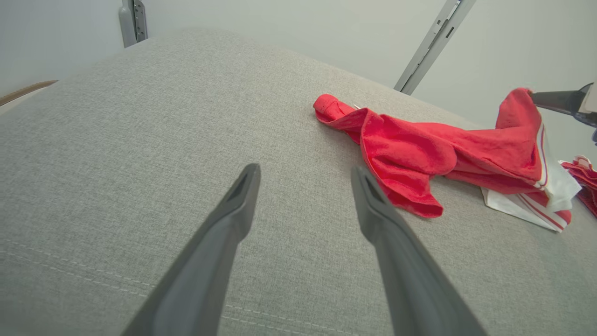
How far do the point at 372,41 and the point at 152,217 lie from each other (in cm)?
85.1

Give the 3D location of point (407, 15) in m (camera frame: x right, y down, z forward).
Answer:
(0.357, -0.471, 0.721)

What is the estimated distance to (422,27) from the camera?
737 mm

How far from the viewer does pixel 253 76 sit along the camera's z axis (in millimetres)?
337

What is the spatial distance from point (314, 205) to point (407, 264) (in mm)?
156

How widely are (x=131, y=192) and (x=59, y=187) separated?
0.176 ft

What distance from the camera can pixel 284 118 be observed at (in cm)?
28.6

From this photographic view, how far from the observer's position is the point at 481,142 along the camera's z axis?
10.09 inches

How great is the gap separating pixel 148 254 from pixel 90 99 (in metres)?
0.185

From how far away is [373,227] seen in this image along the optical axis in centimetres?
8.1

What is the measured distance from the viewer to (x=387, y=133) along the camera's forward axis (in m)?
0.251

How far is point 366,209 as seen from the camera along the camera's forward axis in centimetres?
8.3

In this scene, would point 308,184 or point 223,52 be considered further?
point 223,52

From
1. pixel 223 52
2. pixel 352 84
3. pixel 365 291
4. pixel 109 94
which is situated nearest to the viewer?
pixel 365 291

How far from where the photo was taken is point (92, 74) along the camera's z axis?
0.263 m

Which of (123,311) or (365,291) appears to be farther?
(365,291)

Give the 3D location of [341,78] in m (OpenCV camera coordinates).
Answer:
(0.084, -0.159, 0.436)

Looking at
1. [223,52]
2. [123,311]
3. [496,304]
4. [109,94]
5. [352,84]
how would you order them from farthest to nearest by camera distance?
1. [352,84]
2. [223,52]
3. [109,94]
4. [496,304]
5. [123,311]

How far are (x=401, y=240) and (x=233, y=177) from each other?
0.559 ft

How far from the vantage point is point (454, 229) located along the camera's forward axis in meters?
0.246

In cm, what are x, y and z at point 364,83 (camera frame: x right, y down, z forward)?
(13.5, -15.7, 45.9)

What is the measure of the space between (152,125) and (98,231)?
0.108 metres

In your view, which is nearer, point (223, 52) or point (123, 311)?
point (123, 311)
